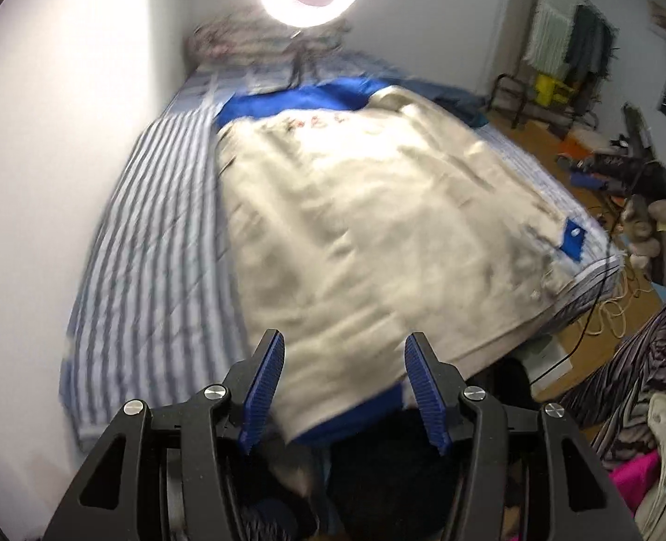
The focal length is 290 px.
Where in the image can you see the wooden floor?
(621,306)

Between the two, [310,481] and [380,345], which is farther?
[310,481]

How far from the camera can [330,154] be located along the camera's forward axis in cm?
48.9

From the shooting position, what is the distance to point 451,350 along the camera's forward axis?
0.270 m

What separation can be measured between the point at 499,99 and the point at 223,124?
2559 millimetres

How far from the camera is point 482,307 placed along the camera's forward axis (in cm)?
30.5

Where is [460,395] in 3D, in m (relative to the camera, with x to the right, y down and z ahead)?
(0.038, 0.038, 0.075)

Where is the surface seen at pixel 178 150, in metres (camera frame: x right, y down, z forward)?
(-0.336, -0.258, 0.520)

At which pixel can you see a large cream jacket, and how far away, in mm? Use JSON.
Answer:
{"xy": [350, 231], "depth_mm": 371}

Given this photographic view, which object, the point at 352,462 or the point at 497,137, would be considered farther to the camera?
the point at 497,137

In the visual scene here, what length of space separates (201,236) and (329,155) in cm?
26.9

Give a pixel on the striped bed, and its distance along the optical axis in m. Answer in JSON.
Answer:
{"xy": [154, 231], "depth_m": 0.367}

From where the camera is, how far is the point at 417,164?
47.4 cm

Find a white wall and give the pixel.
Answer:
[62, 156]

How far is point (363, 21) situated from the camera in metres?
1.289

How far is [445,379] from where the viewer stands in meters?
0.085

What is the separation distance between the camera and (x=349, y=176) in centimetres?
45.0

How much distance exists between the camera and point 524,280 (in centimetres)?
33.0

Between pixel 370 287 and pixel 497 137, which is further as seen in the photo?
pixel 497 137

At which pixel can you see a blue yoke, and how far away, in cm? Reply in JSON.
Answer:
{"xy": [304, 98], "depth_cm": 65.3}

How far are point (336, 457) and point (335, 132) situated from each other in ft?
2.071

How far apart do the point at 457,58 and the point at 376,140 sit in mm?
2068
